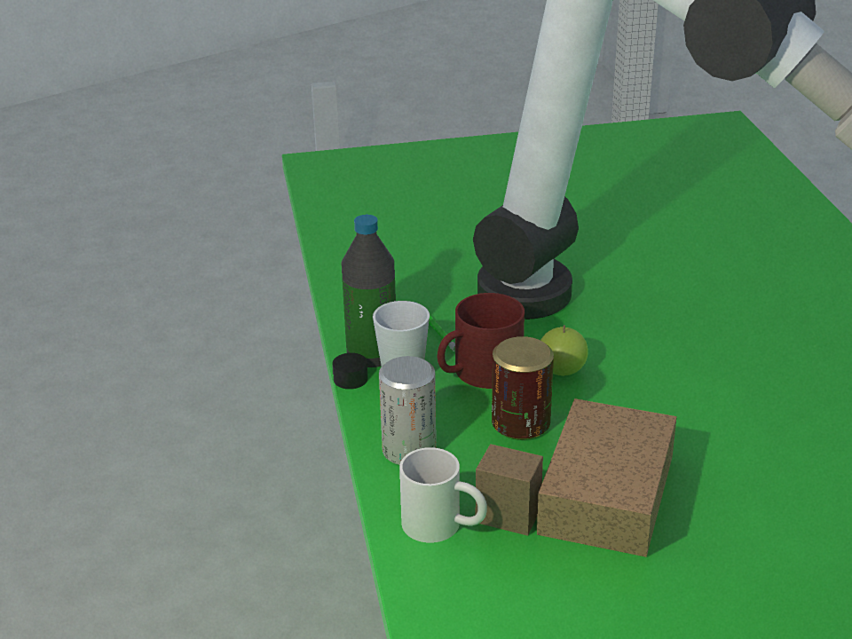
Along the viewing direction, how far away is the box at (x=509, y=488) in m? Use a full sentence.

From the look of it, the box at (x=509, y=488) is 1.42 meters from the camera.

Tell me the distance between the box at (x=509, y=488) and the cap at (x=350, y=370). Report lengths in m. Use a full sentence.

The segment joining the box at (x=509, y=488) and the cap at (x=350, y=370) has a length of 0.34 meters.

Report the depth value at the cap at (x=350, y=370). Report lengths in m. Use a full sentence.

In this image, the depth of the cap at (x=350, y=370) is roughly 1.68 meters.

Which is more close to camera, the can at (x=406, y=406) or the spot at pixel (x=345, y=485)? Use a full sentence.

When the can at (x=406, y=406) and the spot at pixel (x=345, y=485) are compared by distance to the camera, the closer is the can at (x=406, y=406).

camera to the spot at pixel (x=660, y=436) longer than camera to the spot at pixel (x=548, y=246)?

no

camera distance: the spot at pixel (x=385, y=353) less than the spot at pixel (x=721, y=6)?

no

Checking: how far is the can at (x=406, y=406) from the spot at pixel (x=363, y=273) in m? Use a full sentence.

The distance from the can at (x=406, y=406) to the spot at pixel (x=363, y=273) is 0.23 meters.

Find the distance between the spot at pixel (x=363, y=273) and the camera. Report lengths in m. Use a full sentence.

From where the picture was taken, the spot at pixel (x=363, y=273) is about 1.65 meters away.

